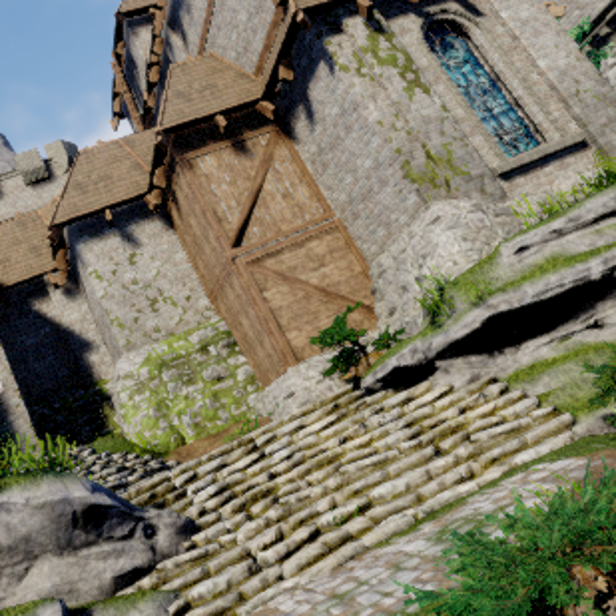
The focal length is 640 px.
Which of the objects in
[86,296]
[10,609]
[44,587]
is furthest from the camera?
[86,296]

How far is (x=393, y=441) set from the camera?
10.9 m

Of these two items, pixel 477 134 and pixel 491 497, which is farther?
pixel 477 134

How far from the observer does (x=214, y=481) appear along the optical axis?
36.1 ft

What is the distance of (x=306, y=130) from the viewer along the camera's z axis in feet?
53.2

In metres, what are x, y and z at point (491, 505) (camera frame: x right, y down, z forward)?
(1.99, 2.23, 8.03)

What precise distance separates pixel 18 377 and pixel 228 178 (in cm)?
896

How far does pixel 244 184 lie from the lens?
52.0ft

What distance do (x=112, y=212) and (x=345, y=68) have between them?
7.77 meters

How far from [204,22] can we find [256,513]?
14.6m

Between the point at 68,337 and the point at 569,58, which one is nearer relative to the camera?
the point at 569,58

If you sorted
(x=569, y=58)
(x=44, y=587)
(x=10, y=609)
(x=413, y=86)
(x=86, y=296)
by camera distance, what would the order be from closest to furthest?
(x=10, y=609) < (x=44, y=587) < (x=413, y=86) < (x=569, y=58) < (x=86, y=296)

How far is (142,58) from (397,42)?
41.8 feet

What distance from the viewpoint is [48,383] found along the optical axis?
18.4 m

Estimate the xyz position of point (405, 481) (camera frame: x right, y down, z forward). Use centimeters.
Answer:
(130, 249, 991)

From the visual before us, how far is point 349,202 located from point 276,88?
12.1 ft

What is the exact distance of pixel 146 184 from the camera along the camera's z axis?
59.0 ft

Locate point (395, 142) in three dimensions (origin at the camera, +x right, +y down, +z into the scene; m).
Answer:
(1.71, -3.50, 13.80)

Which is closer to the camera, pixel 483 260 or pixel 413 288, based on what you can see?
pixel 483 260

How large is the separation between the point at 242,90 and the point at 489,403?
10.2 metres

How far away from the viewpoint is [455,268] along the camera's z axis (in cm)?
1265

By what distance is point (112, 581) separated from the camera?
846cm

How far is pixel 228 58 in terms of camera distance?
59.6 ft
